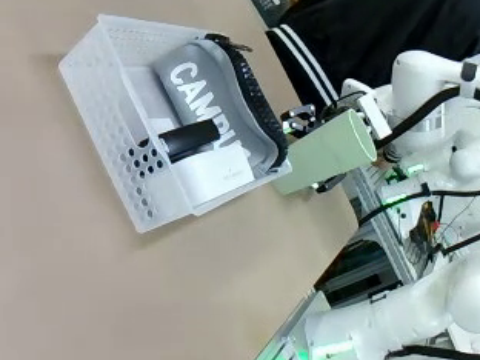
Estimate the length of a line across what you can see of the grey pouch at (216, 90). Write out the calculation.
True size ≈ 18.7 cm
Opposite edges: (192, 42), (259, 176)
Size in pixels = √((259 − 192)² + (176 − 42)²) = 150 px
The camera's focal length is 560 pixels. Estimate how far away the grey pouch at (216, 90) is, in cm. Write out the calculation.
Distance from the camera = focal length × true size ÷ size in pixels = 560 × 18.7 ÷ 150 = 69.8 cm
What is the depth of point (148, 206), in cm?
52.6
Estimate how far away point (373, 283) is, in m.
2.307
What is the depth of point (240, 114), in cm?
68.8
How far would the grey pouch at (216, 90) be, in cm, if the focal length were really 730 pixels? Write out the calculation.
Distance from the camera = focal length × true size ÷ size in pixels = 730 × 18.7 ÷ 150 = 91.0 cm
